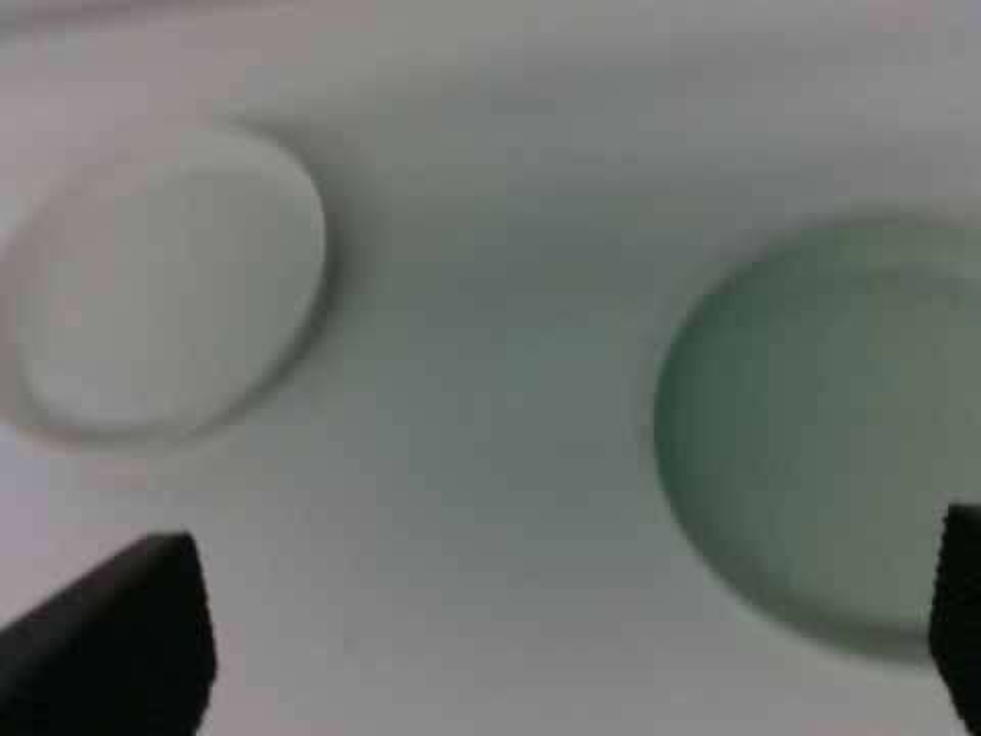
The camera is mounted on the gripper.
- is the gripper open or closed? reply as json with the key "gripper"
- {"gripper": "open"}
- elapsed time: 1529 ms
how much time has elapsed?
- 1529 ms have elapsed.
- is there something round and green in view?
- yes, there is
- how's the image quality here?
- it's pretty dim and blurry, with soft edges on most things.
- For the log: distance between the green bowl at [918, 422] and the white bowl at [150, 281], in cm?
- The distance is about 37.0 centimetres.
